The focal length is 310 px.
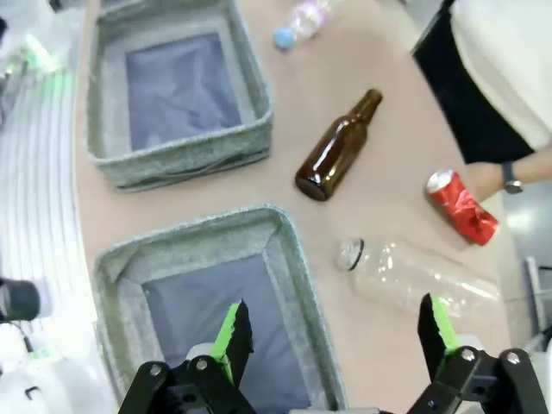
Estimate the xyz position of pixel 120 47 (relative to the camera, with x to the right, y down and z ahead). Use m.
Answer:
(-0.247, -0.276, 0.422)

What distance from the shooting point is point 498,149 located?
1.525 ft

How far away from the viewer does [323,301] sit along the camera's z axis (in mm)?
381

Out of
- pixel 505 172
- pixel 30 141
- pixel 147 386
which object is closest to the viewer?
pixel 147 386

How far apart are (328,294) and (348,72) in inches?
13.46

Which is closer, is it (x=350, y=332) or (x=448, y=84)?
(x=350, y=332)

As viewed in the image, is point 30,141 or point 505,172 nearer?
point 505,172

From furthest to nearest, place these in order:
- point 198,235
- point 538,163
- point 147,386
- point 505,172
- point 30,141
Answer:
point 30,141 → point 505,172 → point 538,163 → point 198,235 → point 147,386

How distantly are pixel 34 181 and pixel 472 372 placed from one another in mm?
699

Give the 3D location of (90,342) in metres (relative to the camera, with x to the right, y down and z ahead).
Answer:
(-0.307, 0.215, 0.445)

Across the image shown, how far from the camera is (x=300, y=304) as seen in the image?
14.35 inches

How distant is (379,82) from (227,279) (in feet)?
1.272

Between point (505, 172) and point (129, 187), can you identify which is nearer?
point (129, 187)

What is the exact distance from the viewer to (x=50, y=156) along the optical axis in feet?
1.707

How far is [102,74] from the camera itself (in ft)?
1.317

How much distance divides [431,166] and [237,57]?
0.339 meters

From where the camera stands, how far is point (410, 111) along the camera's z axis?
0.461 metres

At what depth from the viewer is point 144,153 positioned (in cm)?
30.3

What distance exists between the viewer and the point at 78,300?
465 millimetres

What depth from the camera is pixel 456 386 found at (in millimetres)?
68

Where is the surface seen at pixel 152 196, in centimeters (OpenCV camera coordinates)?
(-15.4, -2.6, 38.7)

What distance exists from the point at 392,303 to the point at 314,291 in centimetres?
15.5

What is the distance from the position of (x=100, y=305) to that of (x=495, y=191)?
641 millimetres
